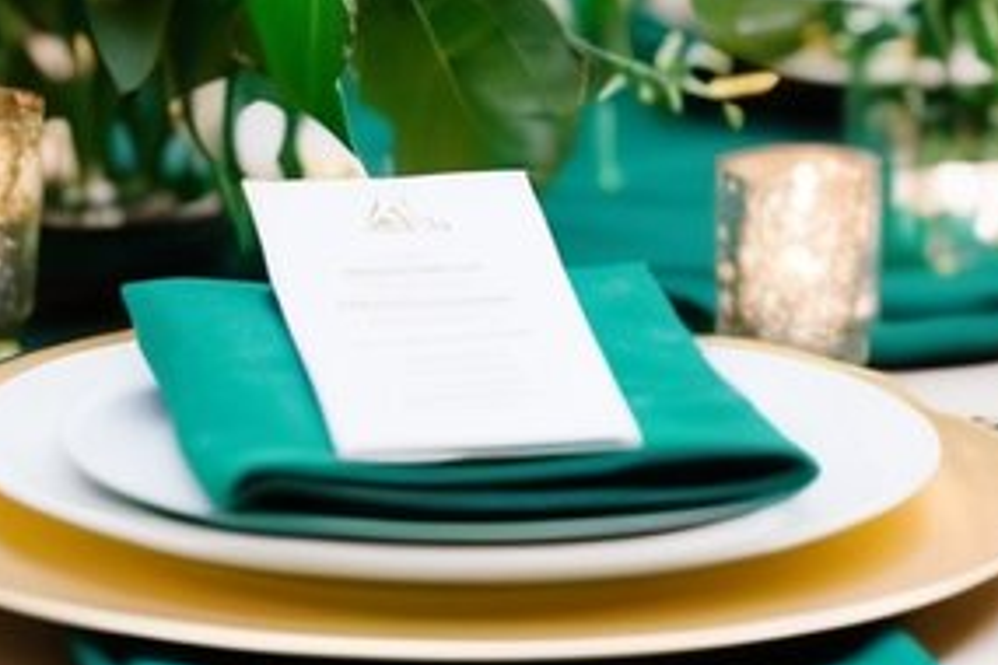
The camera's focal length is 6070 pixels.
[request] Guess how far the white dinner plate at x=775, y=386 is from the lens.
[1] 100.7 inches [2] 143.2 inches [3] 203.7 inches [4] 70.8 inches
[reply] 4
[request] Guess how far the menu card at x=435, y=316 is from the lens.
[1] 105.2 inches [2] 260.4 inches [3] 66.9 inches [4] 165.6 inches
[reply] 3
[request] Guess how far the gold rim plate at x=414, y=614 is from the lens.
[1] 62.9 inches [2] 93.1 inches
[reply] 1
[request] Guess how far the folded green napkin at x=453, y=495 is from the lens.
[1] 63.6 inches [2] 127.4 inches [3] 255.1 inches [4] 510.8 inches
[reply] 1
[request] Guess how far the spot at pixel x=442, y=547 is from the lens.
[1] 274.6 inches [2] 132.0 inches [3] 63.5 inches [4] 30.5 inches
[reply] 3
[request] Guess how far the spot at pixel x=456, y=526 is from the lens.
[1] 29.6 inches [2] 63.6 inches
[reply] 2
